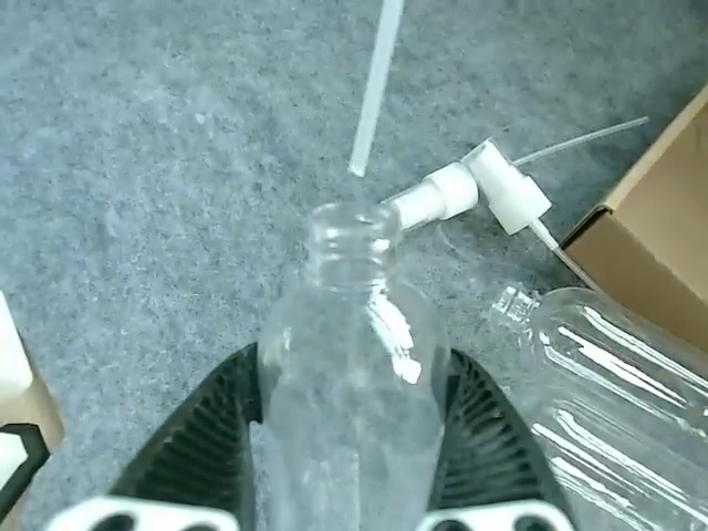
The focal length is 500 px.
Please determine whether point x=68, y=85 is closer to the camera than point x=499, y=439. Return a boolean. False
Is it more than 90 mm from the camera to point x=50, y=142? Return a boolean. True
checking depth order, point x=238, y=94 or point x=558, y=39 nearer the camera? Point x=238, y=94.
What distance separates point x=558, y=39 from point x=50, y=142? 278 mm.
